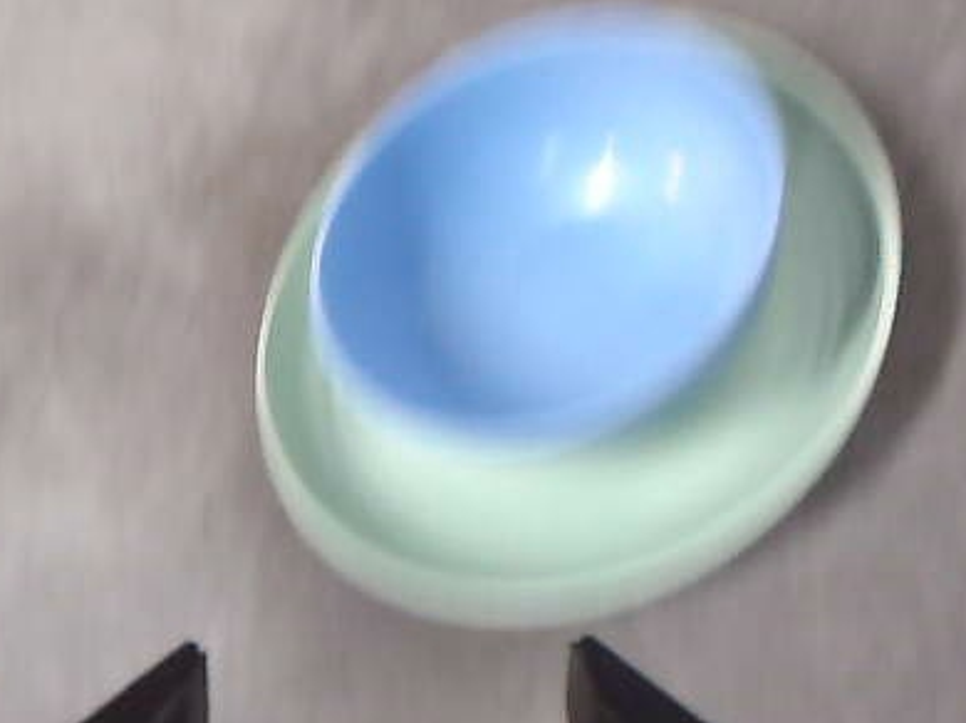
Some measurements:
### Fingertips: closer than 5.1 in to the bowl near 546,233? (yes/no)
no

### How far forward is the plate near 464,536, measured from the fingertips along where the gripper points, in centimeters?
About 19.6 cm.

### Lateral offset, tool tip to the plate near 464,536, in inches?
Estimate: 1.0 in to the right.

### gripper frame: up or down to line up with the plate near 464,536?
It's down.

